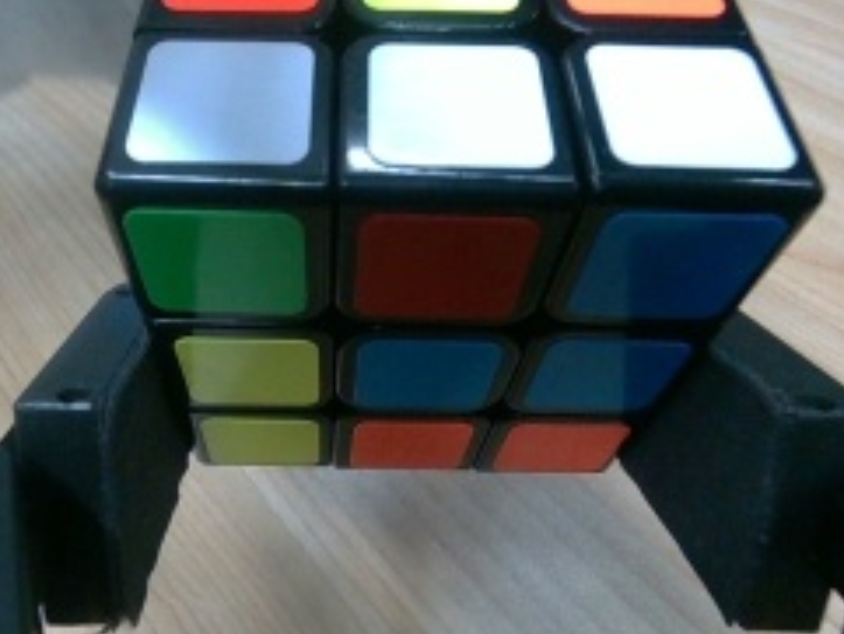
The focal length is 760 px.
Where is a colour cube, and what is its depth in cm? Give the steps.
Location: (460, 187)
Endpoints: (99, 173), (814, 173)
Apparent span = 814 - 99 = 715 px
Actual span ≈ 5.3 cm
Distance from the camera = focal length * actual span / apparent span = 760 * 5.3 / 715 = 5.6 cm
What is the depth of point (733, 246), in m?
0.060
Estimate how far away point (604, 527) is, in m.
0.160
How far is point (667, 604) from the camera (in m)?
0.150
